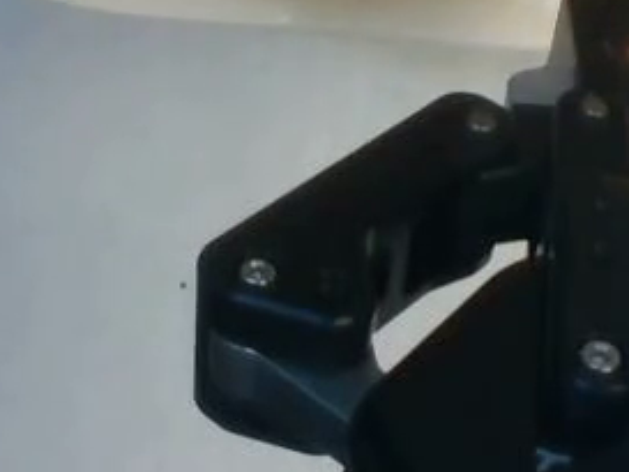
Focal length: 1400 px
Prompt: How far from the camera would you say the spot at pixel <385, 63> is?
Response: 47.8 centimeters

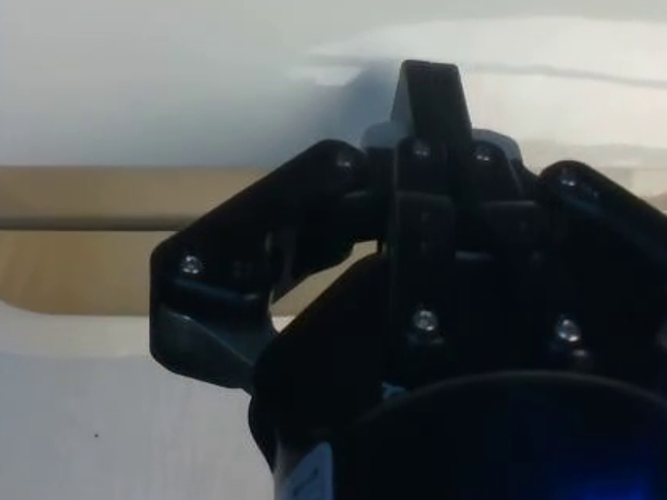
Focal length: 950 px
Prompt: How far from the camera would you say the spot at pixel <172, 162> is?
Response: 27.1 centimeters

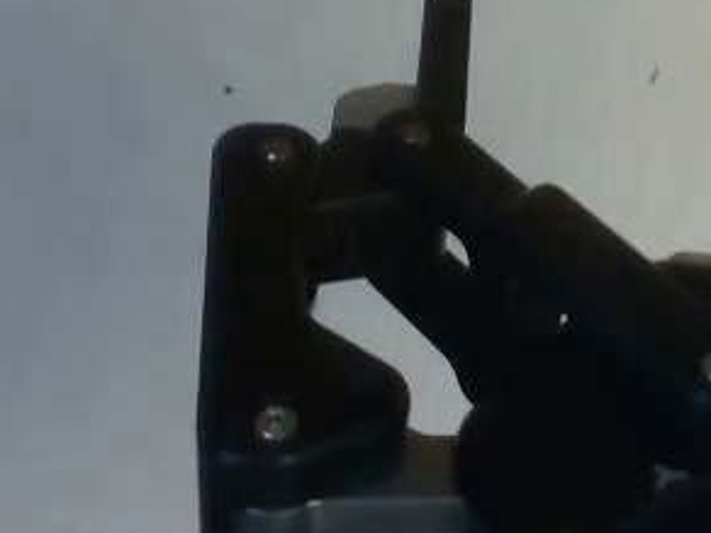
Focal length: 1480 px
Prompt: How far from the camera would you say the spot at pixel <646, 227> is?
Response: 42.8 centimeters

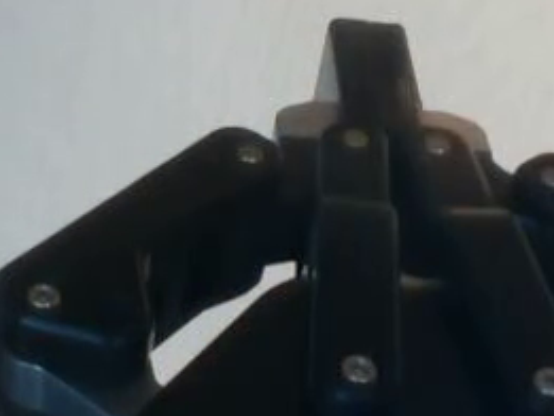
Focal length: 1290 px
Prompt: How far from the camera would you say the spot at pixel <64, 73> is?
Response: 51.2 centimeters

